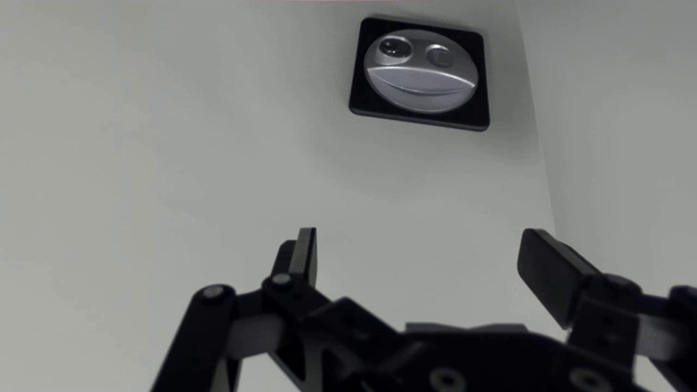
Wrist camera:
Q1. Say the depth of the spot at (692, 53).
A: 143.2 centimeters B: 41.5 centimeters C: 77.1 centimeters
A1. B

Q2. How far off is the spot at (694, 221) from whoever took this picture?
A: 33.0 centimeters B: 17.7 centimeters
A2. A

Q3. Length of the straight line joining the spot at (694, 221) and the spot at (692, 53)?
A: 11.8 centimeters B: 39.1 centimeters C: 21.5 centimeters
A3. C

